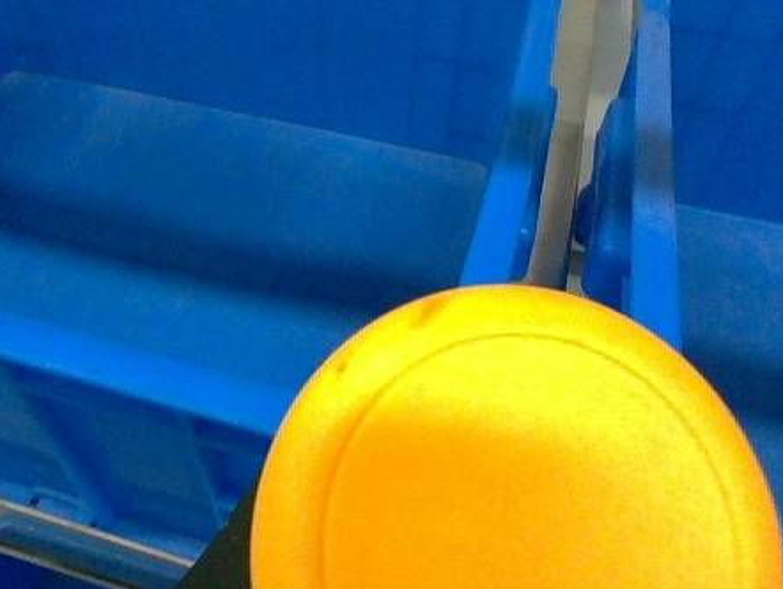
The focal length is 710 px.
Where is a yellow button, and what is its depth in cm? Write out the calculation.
Pixel: (516, 485)
Edges: (263, 468), (760, 468)
Apparent span = 760 - 263 = 497 px
Actual span ≈ 5.0 cm
Distance = focal length * actual span / apparent span = 710 * 5.0 / 497 = 7.1 cm
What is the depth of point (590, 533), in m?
0.066
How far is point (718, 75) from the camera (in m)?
0.413
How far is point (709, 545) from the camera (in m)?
0.065
